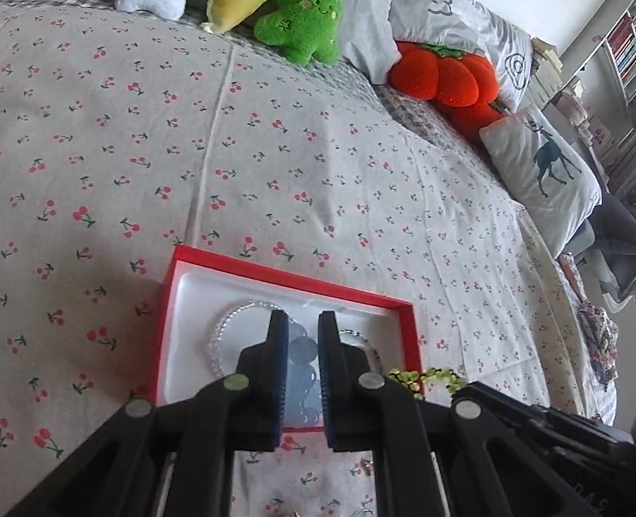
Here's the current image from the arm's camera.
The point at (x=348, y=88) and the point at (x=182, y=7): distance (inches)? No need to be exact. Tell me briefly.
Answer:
The 3D distance between the point at (x=348, y=88) and the point at (x=182, y=7) comes to 13 in.
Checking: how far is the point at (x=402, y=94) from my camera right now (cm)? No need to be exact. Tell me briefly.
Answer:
The camera sees the point at (x=402, y=94) at a depth of 70 cm.
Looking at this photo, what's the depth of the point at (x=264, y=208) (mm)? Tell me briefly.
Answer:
Along the camera's viewing axis, the point at (x=264, y=208) is 269 mm out.
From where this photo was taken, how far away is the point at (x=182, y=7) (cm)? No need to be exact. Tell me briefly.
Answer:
The point at (x=182, y=7) appears at a camera distance of 33 cm.
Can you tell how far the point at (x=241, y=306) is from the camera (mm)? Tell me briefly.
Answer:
Along the camera's viewing axis, the point at (x=241, y=306) is 180 mm out.
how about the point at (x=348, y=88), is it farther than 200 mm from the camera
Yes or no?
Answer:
Yes
